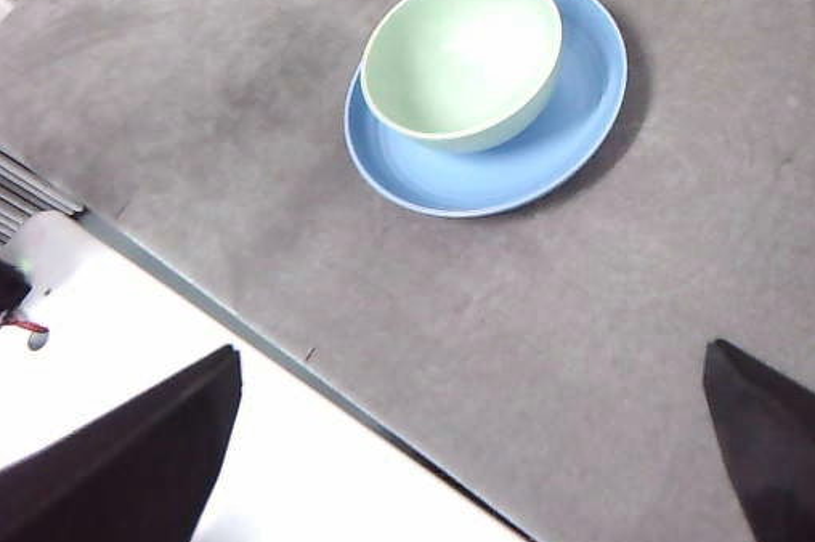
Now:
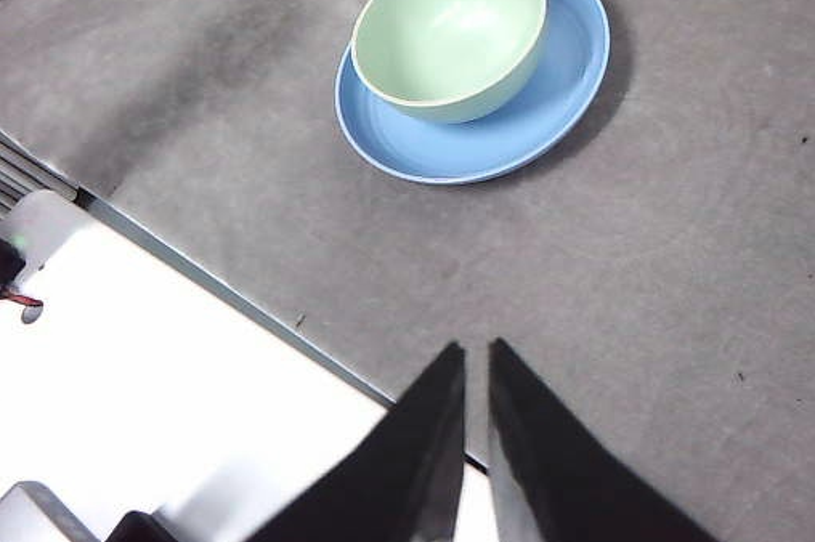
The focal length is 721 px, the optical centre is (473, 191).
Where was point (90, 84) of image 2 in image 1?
[96, 101]
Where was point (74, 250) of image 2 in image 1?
[81, 276]
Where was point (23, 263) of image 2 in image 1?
[29, 288]
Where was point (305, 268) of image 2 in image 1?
[314, 299]
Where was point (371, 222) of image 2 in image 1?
[381, 252]
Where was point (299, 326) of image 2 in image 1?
[308, 359]
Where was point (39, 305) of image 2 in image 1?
[45, 331]
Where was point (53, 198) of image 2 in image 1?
[60, 221]
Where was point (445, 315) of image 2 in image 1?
[457, 352]
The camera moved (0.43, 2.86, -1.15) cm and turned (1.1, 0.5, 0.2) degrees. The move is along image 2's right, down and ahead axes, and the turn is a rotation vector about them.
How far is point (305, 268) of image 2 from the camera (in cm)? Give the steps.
In image 1: (314, 299)
Lens distortion: small
Without the rotation = (314, 299) rotated by (-1.1, -0.5, -0.2) degrees = (307, 314)
Shift in y = 314 - 268 = 46 px
Pixels from centre = 314 - 191 = 123 px
Depth = (focal length * move down - pixels from centre * move ahead) / shift = (721 * 2.86 - 123 * (-1.15)) / 46 = (2062.06 - (-141.45)) / 46 = 2203.51 / 46 = 47.9 cm
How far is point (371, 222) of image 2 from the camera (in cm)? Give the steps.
In image 1: (381, 252)
Lens distortion: small
Without the rotation = (381, 252) rotated by (-1.1, -0.5, -0.2) degrees = (375, 266)
Shift in y = 266 - 222 = 44 px
Pixels from centre = 266 - 191 = 75 px
Depth = (focal length * move down - pixels from centre * move ahead) / shift = (721 * 2.86 - 75 * (-1.15)) / 44 = (2062.06 - (-86.25)) / 44 = 2148.31 / 44 = 48.8 cm
